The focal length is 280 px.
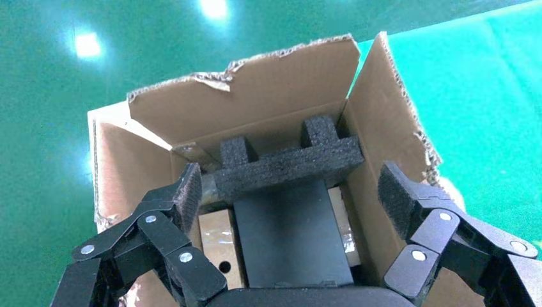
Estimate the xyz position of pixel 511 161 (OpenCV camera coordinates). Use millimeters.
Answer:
(366, 7, 420)

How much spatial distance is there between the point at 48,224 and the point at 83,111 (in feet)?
0.65

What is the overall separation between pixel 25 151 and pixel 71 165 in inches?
3.51

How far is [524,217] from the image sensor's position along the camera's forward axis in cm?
40.5

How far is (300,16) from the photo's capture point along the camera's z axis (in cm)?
49.2

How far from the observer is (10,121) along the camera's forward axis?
1.607 feet

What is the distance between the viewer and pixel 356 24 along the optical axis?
48.1 centimetres

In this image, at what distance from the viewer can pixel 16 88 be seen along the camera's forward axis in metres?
0.50

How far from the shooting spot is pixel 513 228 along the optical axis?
0.40m

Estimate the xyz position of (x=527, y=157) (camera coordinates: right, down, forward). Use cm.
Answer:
(38.9, 0.1, 41.9)

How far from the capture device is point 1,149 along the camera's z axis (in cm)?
48.3

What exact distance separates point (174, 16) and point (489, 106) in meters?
0.56

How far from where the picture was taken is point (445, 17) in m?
0.47

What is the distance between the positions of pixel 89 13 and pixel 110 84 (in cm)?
16.2

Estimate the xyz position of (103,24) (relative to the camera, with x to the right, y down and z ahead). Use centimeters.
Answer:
(-31.6, -24.9, 51.8)

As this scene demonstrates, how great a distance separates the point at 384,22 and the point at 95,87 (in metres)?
0.52

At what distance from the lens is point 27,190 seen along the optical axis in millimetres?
469

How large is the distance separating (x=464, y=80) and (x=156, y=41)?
1.749 feet
